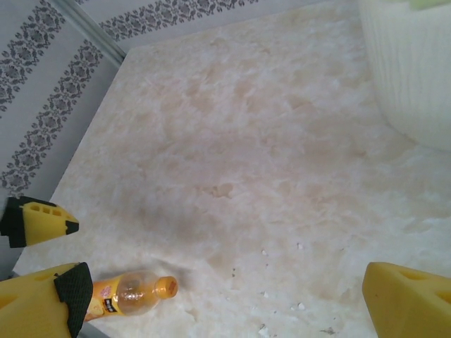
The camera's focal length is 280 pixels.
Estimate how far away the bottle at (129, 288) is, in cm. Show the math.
True size ≈ 6.1 cm
Endpoints: (128, 272), (133, 315)
Size in the image = √((133 − 128)² + (315 − 272)²) = 43 px
Depth = focal length × true size ÷ size in the image = 280 × 6.1 ÷ 43 = 39.7 cm
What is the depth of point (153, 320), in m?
0.423
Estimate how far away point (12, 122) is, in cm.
69.1
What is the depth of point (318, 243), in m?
0.359
